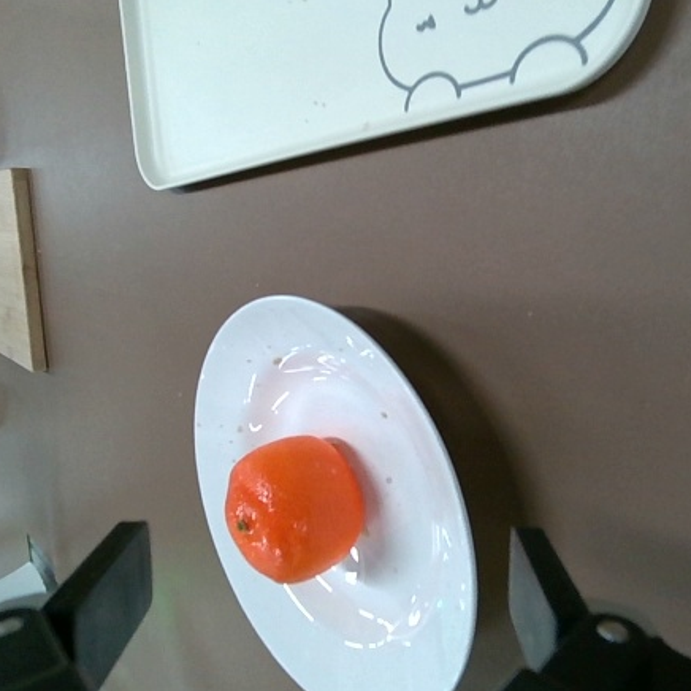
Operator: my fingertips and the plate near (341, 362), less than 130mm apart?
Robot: No.
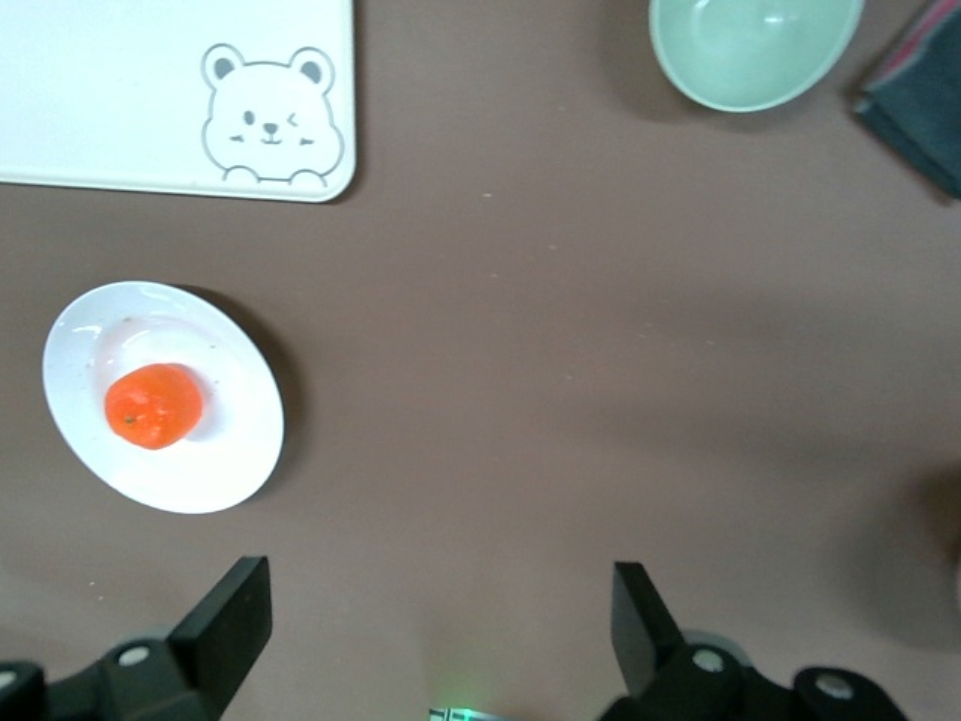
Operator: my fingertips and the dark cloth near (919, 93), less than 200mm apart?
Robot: No.
